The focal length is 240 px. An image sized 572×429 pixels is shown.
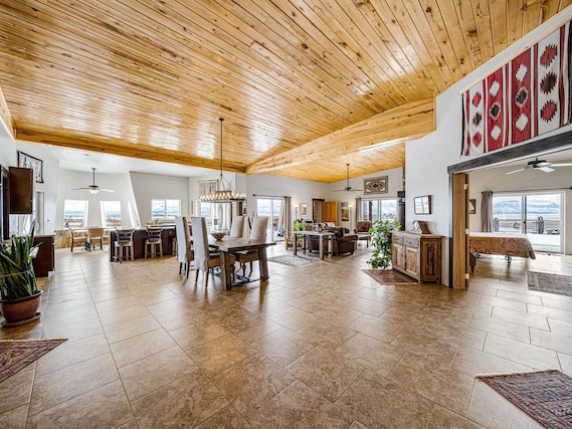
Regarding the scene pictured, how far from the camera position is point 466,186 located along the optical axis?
13.1 ft

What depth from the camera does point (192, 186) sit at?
33.5 feet

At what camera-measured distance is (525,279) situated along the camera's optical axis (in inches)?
173

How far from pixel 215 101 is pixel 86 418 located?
4.00m

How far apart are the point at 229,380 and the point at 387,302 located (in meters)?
2.38

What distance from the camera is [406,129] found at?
451 centimetres

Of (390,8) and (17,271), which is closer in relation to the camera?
(390,8)

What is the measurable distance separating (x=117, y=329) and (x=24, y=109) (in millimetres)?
4124

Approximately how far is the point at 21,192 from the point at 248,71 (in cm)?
398

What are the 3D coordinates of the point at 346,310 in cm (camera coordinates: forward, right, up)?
(311, 77, -123)

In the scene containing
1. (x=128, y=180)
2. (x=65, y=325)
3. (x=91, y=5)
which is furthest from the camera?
(x=128, y=180)

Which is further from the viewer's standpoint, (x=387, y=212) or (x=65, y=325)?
(x=387, y=212)

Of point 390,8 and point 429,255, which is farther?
point 429,255

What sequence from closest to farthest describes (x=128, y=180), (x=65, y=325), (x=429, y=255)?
(x=65, y=325) < (x=429, y=255) < (x=128, y=180)

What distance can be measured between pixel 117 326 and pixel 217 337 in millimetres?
1213

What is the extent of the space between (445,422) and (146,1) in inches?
152

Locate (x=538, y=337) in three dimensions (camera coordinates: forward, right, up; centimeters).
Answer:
(242, 254, -124)

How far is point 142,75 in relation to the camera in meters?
3.25

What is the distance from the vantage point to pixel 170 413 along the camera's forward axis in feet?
5.03

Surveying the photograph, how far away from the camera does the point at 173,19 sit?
2367 millimetres

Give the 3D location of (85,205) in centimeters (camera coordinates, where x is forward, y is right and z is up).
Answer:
(995, -805, 36)

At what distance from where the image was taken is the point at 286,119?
4.84m

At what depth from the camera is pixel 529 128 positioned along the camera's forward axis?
263cm
